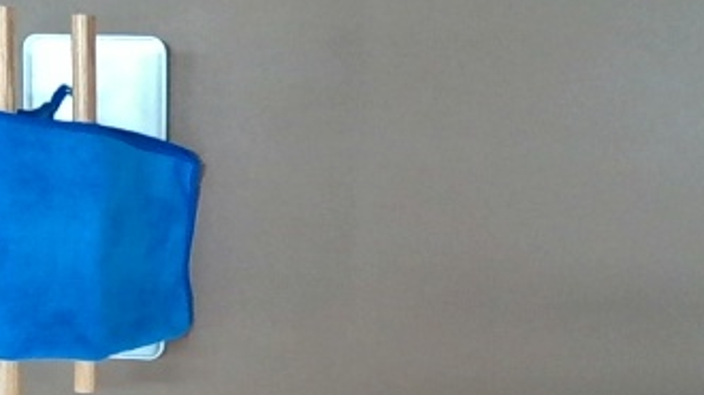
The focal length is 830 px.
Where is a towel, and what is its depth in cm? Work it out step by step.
Pixel: (88, 203)
Endpoints: (91, 124), (91, 359)
Size in the image = 359 - 124 = 235 px
True size: about 15.0 cm
Depth = focal length * true size / size in the image = 830 * 15.0 / 235 = 53.0 cm
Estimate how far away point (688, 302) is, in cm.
62.2
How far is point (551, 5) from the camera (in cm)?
59.7
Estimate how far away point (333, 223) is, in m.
0.627
